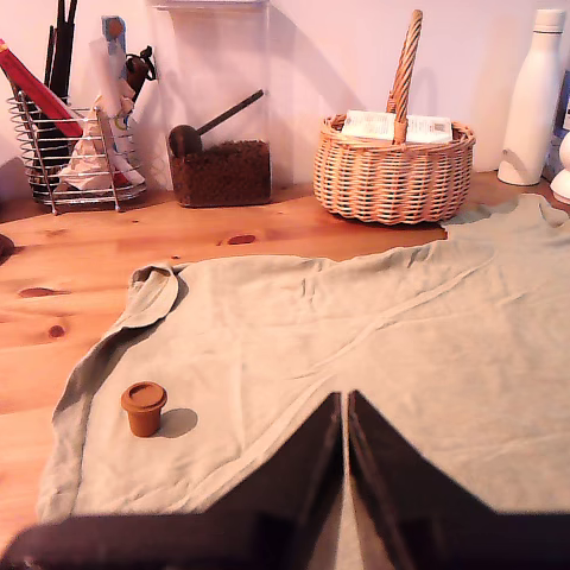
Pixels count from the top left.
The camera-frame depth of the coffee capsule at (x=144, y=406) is 37.2 cm.
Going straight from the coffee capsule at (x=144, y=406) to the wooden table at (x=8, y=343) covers 19.4 cm.
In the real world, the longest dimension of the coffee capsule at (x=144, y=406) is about 3.9 cm.
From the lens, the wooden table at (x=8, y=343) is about 48.2 cm away.
